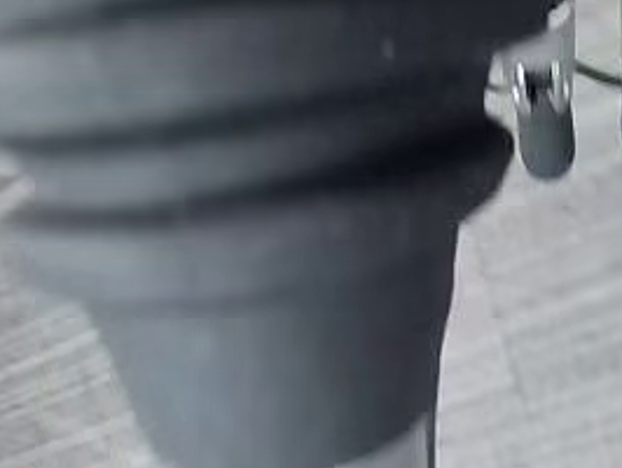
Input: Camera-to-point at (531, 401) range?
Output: That's 663 mm.
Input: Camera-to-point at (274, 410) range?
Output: That's 61 mm.
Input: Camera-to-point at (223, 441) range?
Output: That's 63 mm.
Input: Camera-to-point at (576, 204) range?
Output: That's 663 mm.
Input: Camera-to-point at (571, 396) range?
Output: That's 642 mm.
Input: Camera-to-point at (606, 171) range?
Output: That's 651 mm.
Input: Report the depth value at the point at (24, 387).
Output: Somewhere near 1053 mm.
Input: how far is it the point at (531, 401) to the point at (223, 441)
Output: Just about 657 mm.
